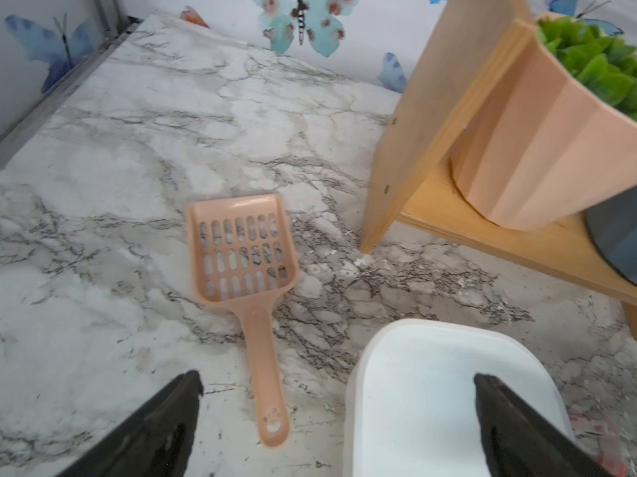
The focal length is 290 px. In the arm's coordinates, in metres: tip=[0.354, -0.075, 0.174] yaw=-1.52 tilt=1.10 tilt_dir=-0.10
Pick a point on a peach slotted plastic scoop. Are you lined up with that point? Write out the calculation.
Peach slotted plastic scoop: at (243, 253)
Spot straight below the gripper: (282, 417)
Error right in the picture: about -0.049 m
Error up in the picture: about 0.125 m
Picture right, in the arm's axes = (cos(yaw), sin(yaw)) = (cos(-1.52), sin(-1.52)) = (0.051, -0.999)
Picture up, in the arm's axes = (-sin(yaw), cos(yaw)) = (0.999, 0.051)
Move = error right * picture right + error up * picture up = -0.049 * (0.051, -0.999) + 0.125 * (0.999, 0.051) = (0.122, 0.055) m
Target = tip + move = (0.354, -0.075) + (0.122, 0.055) = (0.476, -0.020) m
Distance to move = sqrt(0.122^2 + 0.055^2) = 0.134 m
Lined up (within 0.02 m)? 0.134 >= 0.02, so no
